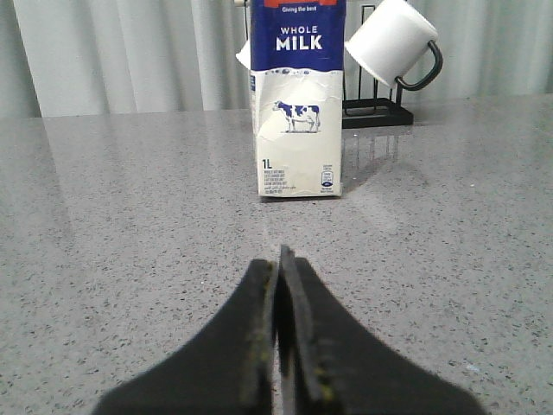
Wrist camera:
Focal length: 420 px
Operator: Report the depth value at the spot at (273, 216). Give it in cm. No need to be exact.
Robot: 36 cm, roughly.
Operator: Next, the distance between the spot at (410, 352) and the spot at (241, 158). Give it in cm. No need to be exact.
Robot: Roughly 34 cm.
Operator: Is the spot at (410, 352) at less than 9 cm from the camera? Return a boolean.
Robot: false
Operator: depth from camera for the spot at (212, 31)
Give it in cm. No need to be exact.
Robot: Maybe 72 cm.
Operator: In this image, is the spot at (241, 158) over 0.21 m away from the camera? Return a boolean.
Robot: true
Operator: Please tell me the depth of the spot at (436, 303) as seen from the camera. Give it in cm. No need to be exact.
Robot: The spot at (436, 303) sits about 24 cm away.
